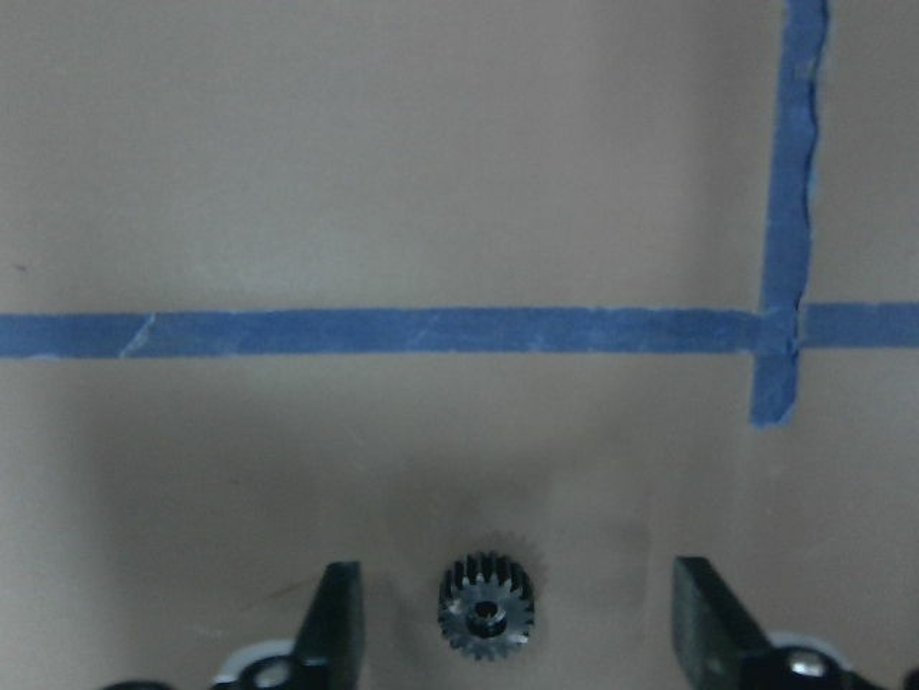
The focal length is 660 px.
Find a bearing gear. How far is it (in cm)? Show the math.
Position in the image: (486, 610)
Endpoints: (486, 554), (486, 657)
Size in the image = 657 − 554 = 103 px
Actual size ≈ 2.3 cm
Depth = focal length × actual size / size in the image = 660 × 2.3 / 103 = 14.7 cm
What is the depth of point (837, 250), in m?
0.140
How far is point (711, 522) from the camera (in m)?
0.154
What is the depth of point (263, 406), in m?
0.149
